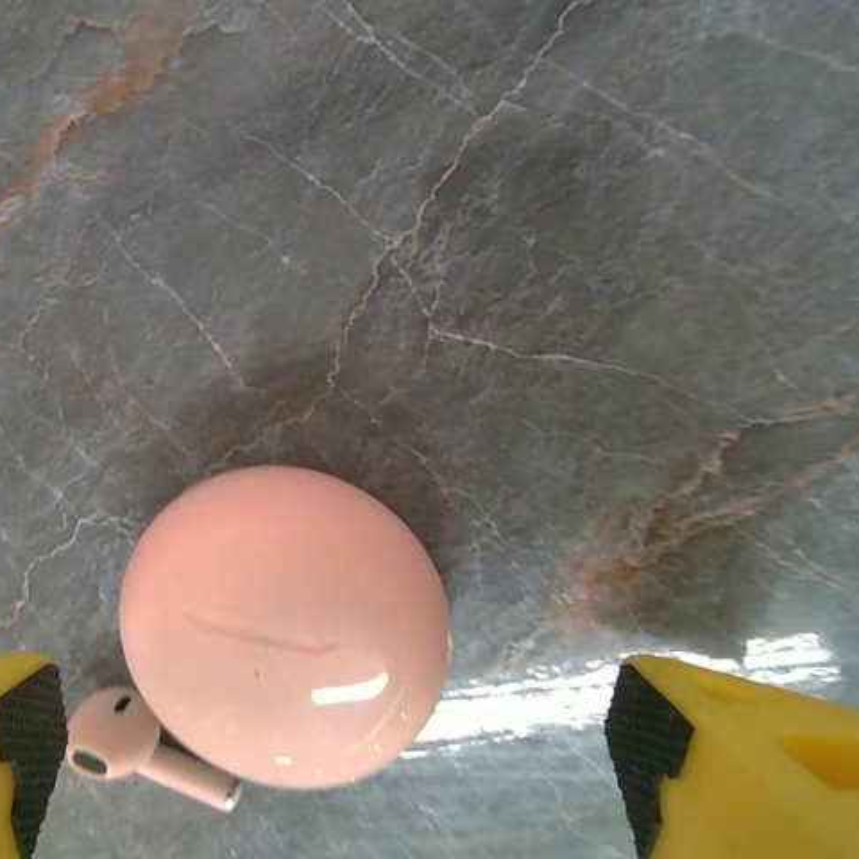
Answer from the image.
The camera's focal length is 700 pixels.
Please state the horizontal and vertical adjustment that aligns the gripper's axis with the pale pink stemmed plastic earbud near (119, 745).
The sideways and vertical offset from the gripper's axis to the pale pink stemmed plastic earbud near (119, 745) is 3.6 cm to the left and 2.8 cm down.
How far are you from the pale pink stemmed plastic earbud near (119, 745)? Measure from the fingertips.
I'd put it at 4.8 cm.
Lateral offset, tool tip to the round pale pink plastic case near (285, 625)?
0.7 cm to the left to line up with the round pale pink plastic case near (285, 625).
